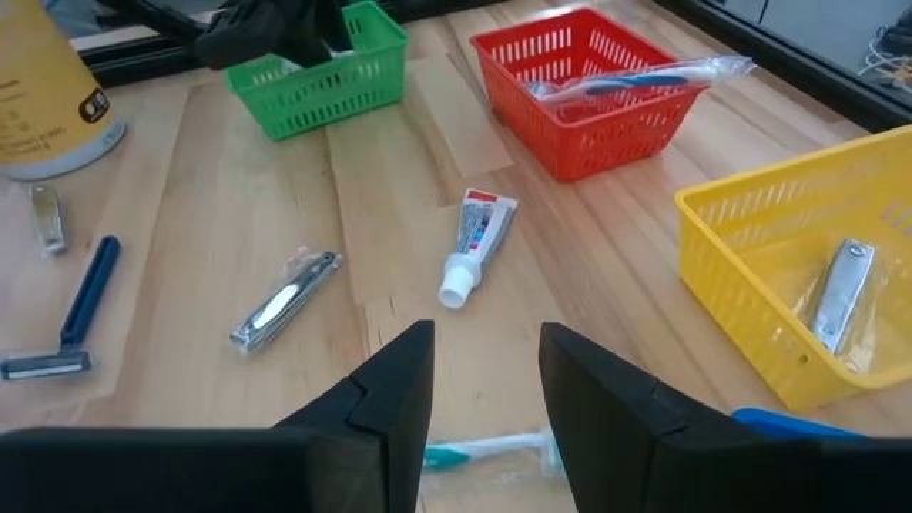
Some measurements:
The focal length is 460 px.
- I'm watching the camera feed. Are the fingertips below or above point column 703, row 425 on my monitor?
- above
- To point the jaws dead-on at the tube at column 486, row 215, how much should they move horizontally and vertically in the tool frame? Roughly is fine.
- right by 0.01 m; down by 0.02 m
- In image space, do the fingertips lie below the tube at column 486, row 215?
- yes
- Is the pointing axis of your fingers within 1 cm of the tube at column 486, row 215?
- no
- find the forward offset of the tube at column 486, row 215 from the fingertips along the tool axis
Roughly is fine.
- 0.19 m
